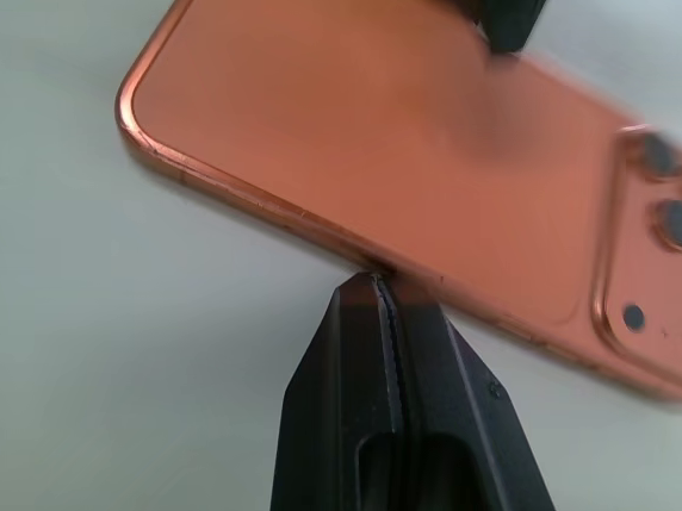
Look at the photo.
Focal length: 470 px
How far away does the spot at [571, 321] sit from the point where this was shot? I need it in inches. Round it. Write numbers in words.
Four inches

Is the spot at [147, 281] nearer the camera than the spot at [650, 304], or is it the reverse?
The spot at [147, 281]

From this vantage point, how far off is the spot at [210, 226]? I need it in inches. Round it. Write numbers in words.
Four inches

